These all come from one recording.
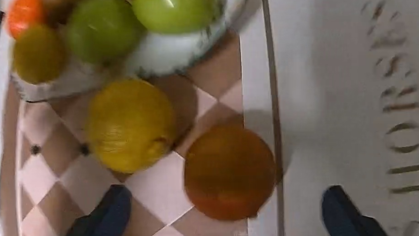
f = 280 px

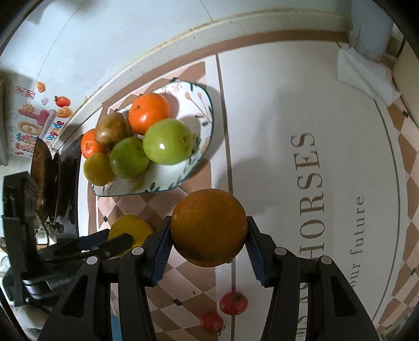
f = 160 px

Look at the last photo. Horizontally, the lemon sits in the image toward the left.
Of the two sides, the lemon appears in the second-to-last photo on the left.
